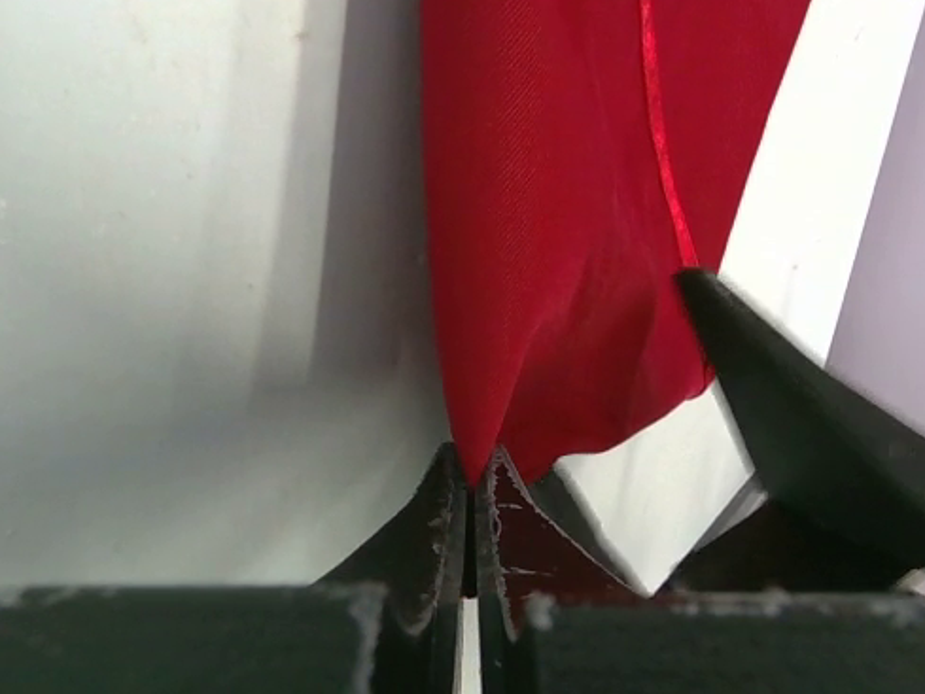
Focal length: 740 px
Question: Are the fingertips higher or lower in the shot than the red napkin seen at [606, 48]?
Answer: lower

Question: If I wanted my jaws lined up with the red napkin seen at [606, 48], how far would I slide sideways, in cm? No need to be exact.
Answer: right by 3 cm

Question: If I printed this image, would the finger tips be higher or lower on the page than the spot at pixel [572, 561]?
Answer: higher

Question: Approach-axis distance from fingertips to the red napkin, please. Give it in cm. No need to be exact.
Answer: 9 cm

